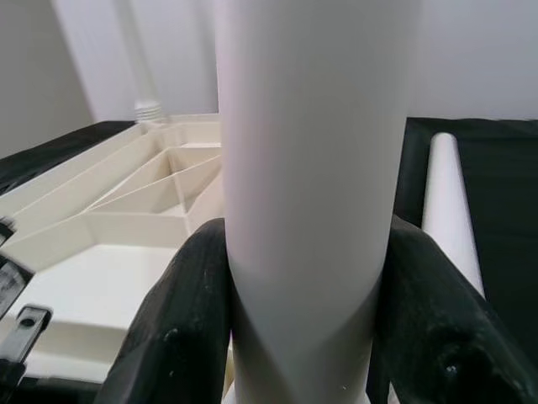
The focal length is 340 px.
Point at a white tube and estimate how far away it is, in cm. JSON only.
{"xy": [313, 71], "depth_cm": 5.3}
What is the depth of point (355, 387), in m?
0.08
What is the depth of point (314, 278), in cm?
6.1
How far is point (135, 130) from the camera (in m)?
0.51
